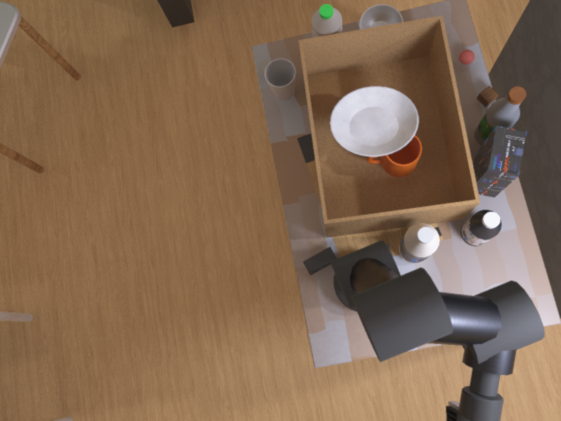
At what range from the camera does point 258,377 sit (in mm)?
1915

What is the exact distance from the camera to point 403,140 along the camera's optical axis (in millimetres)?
1233

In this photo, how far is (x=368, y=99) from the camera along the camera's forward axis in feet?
4.280

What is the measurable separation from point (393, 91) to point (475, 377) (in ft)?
2.081

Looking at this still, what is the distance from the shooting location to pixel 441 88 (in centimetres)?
130.6

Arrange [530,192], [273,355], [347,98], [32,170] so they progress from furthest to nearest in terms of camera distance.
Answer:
[32,170] > [273,355] > [530,192] > [347,98]

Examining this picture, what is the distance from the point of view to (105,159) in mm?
2127

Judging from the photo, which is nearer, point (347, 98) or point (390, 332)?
point (390, 332)

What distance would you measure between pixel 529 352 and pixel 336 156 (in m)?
0.979

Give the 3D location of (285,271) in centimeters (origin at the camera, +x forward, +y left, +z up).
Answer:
(197.8, -1.5, -20.3)

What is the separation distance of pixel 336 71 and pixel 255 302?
0.874 meters

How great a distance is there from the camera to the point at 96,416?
1942 millimetres

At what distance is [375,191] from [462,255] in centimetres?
23.3

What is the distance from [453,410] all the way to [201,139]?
4.580 ft

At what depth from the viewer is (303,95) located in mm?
1408

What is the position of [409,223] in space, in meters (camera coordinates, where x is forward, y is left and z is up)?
(1.278, -0.276, -0.028)

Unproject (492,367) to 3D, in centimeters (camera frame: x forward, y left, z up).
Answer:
(89.6, -31.8, -23.4)

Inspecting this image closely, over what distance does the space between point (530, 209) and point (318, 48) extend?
0.940 metres

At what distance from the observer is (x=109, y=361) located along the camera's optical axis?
1.975 metres

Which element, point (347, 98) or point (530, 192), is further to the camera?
point (530, 192)

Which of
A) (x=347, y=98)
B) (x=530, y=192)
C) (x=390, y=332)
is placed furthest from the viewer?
(x=530, y=192)

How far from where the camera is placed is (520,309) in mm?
883
